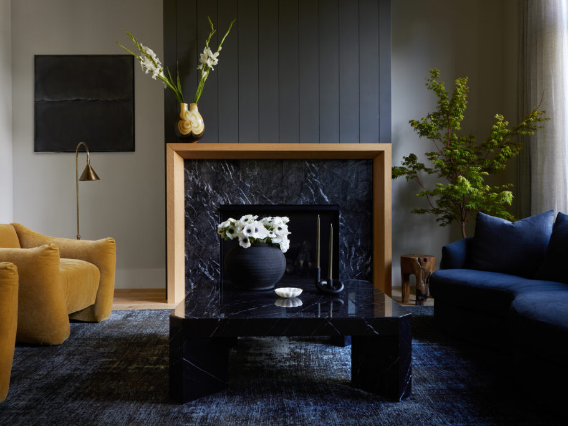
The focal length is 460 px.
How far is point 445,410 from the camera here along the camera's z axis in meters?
1.76

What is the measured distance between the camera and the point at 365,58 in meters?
3.89

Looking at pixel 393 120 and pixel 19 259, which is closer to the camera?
pixel 19 259

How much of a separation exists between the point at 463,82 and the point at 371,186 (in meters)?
1.17

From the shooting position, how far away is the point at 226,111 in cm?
382

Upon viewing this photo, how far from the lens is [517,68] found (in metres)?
4.14

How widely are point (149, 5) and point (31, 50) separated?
1.24 metres

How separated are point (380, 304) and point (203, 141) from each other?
231 centimetres

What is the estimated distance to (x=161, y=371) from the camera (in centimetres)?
217

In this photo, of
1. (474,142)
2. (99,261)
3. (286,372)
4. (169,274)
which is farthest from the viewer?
(474,142)

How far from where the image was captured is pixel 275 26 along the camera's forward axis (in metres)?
3.86

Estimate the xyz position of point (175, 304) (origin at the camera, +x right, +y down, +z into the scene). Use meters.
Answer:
(-0.88, 0.75, 3.72)

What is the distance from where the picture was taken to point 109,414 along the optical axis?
1.72 metres

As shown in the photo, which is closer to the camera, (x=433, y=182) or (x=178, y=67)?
(x=178, y=67)

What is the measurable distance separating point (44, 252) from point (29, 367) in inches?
22.3

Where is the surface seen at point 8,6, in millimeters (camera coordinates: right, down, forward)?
(-2681, -2008, 4423)

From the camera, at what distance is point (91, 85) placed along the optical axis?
446 cm

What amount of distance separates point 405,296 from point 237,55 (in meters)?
2.44

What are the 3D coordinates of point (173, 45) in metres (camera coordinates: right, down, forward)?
(-0.92, -1.40, 3.83)

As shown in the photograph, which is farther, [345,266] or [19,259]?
[345,266]

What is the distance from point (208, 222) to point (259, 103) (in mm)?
1095

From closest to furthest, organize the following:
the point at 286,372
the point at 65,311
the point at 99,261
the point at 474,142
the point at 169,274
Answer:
the point at 286,372, the point at 65,311, the point at 99,261, the point at 169,274, the point at 474,142

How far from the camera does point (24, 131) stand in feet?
14.7
